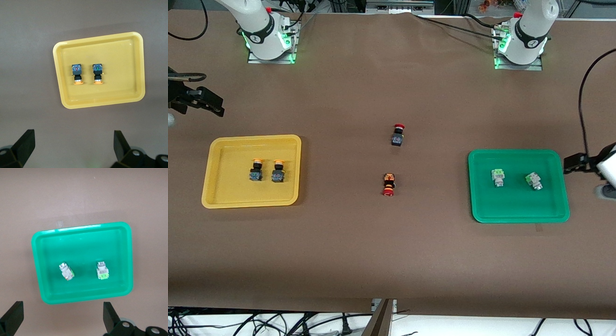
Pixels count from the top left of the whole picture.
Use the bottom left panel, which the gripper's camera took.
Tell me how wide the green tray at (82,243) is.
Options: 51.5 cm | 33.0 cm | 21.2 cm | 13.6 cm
33.0 cm

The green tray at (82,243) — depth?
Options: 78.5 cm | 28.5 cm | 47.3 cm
47.3 cm

